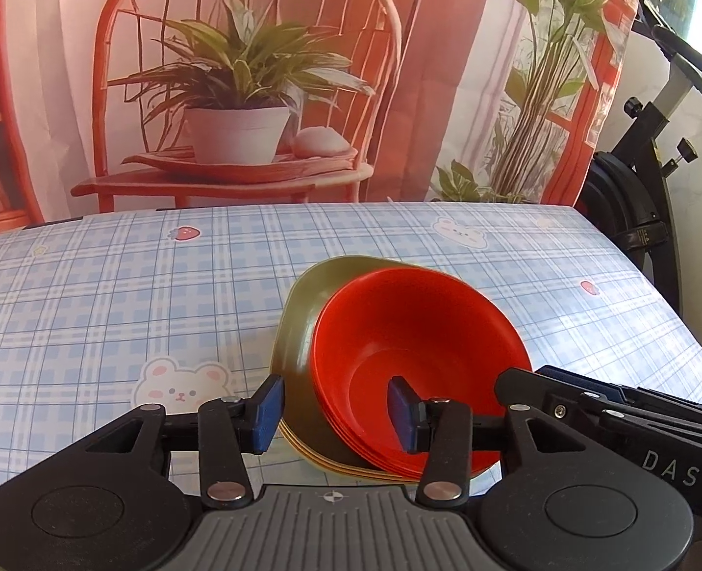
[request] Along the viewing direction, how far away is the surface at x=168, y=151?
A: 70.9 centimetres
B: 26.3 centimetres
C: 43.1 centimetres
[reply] C
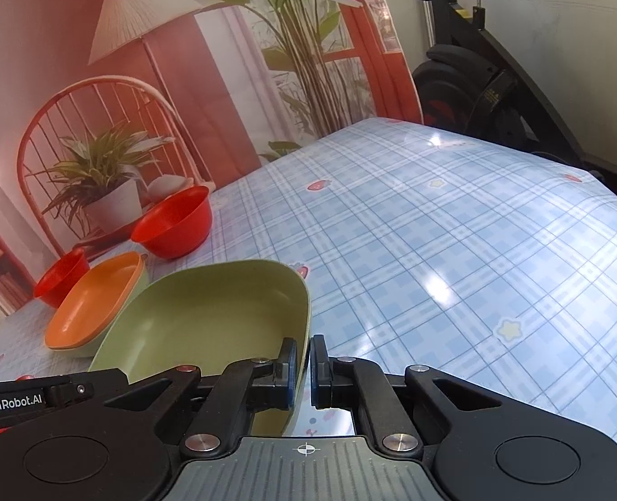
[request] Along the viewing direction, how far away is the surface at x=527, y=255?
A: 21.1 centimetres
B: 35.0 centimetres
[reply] A
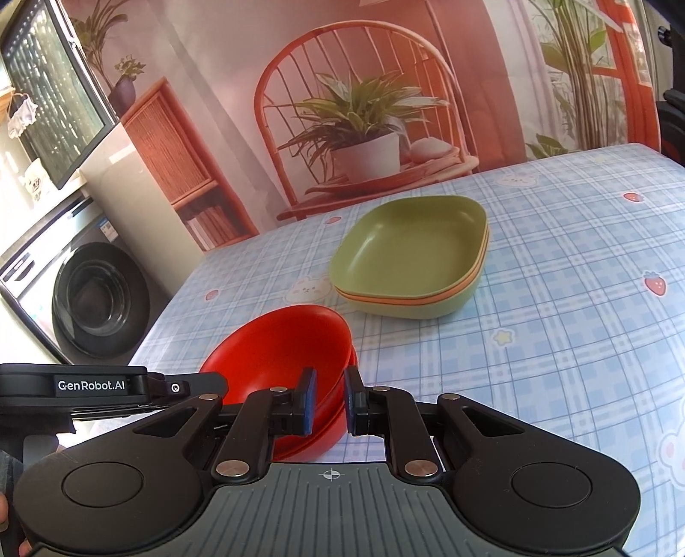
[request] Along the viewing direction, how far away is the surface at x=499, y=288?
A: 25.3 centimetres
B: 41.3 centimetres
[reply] A
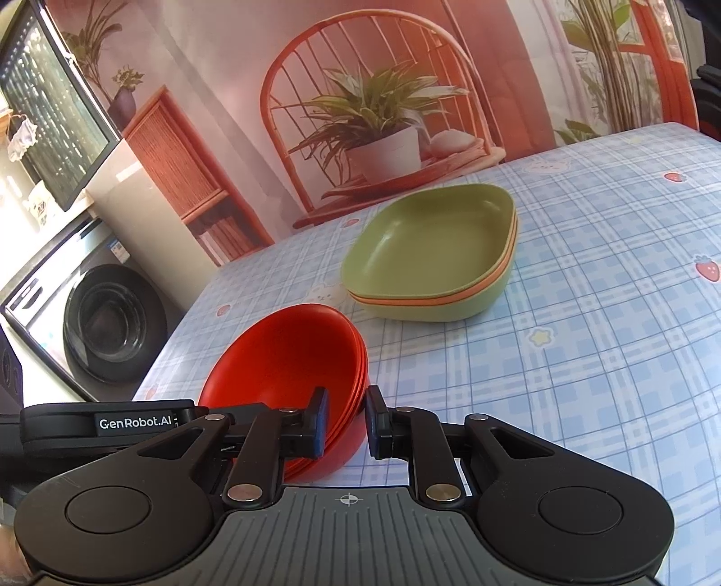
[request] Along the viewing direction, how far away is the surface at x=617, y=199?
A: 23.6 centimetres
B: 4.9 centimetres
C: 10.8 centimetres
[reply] A
